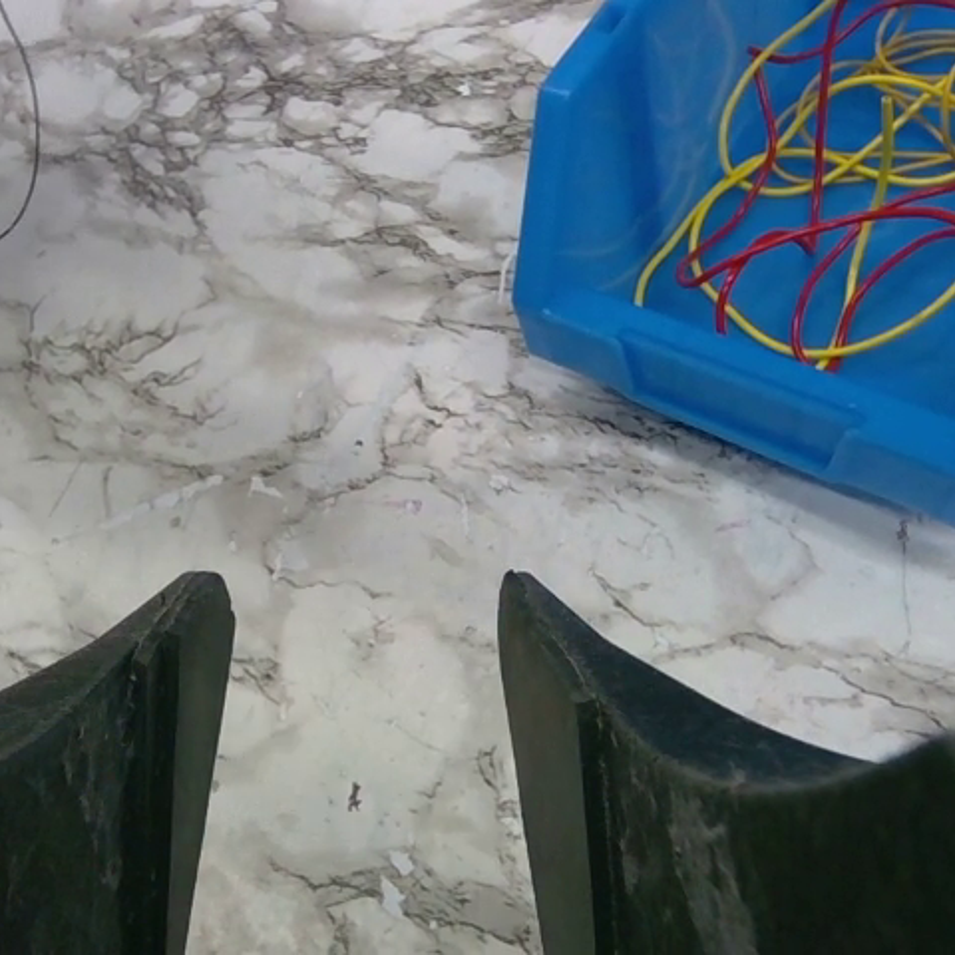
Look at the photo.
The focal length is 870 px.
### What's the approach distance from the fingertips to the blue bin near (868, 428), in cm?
roughly 8 cm

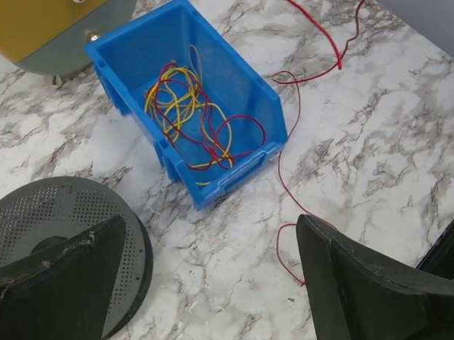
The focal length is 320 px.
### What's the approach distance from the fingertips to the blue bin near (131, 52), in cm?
roughly 33 cm

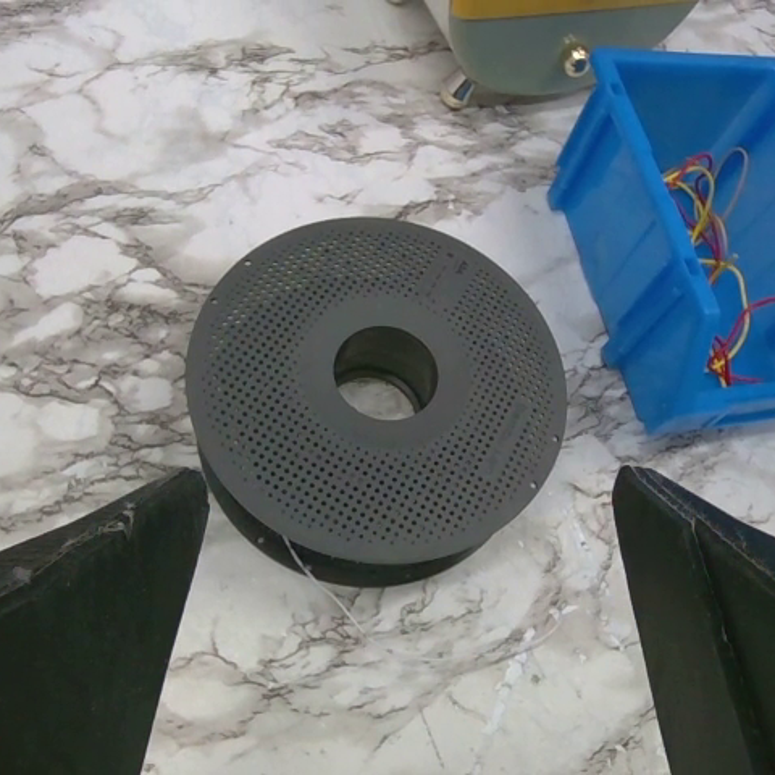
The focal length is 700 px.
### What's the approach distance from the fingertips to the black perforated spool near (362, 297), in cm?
roughly 21 cm

